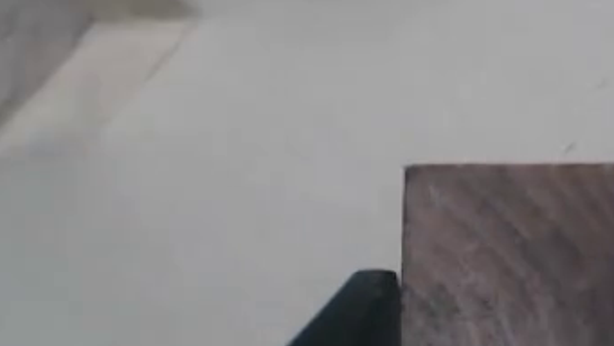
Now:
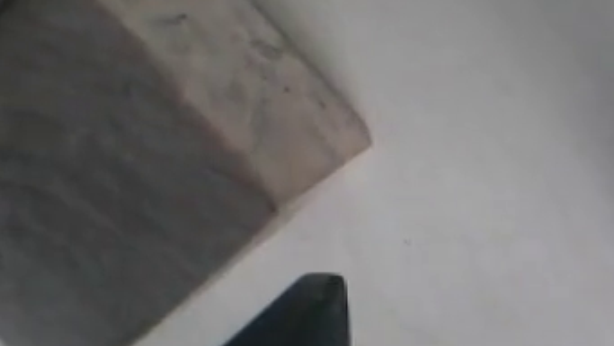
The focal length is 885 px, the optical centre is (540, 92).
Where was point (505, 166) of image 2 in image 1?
[401, 123]
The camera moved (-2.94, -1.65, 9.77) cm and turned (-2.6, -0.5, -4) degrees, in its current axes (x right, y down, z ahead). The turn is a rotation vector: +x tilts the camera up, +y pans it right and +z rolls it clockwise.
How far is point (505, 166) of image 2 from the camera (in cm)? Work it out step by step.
Same point in image 1: (401, 123)
Lens distortion: small
Corrected for the turn = (401, 123) rotated by (2.6, 0.5, 4) degrees = (409, 73)
Shift in x = 409 - 505 = -96 px
Pixels from centre = 409 - 540 = -131 px
Depth = (focal length * move right - pixels from centre * move ahead) / shift = (885 * (-2.94) - (-131) * 9.77) / (-96) = (-2601.9 - (-1279.87)) / (-96) = -1322.03 / (-96) = 13.8 cm
